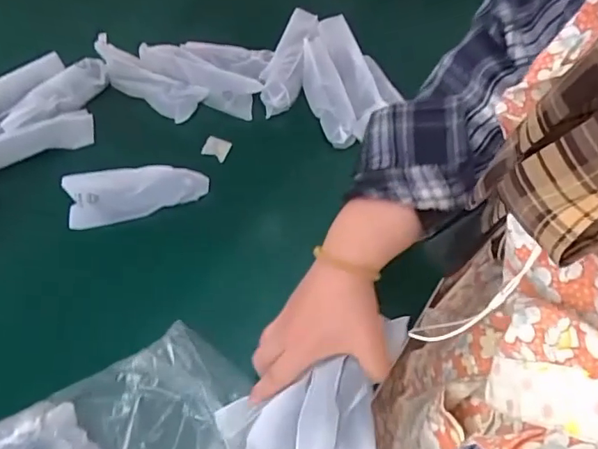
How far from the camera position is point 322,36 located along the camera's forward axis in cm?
65.0

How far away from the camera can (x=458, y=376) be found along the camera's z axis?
0.399m

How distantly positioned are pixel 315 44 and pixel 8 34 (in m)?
0.927

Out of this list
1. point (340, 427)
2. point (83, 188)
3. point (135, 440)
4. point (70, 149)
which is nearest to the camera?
point (340, 427)

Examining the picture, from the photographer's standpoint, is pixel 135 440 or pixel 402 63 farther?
pixel 402 63

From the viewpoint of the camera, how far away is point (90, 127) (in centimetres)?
60.7

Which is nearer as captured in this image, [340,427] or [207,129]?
[340,427]

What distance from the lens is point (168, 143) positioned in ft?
2.057

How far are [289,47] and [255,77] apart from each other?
0.058 m

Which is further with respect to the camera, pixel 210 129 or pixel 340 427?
pixel 210 129

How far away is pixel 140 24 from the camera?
1.210 m

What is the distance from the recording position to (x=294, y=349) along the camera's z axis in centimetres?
40.3

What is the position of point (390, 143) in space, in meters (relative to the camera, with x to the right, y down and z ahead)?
(0.067, -0.059, 0.382)

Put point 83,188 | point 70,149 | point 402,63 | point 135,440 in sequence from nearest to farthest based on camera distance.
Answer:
point 135,440
point 83,188
point 70,149
point 402,63

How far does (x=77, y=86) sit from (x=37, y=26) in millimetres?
752

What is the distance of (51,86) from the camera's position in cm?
60.2

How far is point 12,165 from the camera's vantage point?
58.9cm

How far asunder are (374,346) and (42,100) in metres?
0.470

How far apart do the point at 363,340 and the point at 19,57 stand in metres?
1.229

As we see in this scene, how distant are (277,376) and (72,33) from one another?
112.7 centimetres

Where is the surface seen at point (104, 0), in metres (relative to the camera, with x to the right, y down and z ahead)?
(-0.433, -0.499, 1.162)

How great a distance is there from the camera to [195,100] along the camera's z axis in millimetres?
617

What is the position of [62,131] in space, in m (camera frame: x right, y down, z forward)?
(-0.270, -0.106, 0.594)
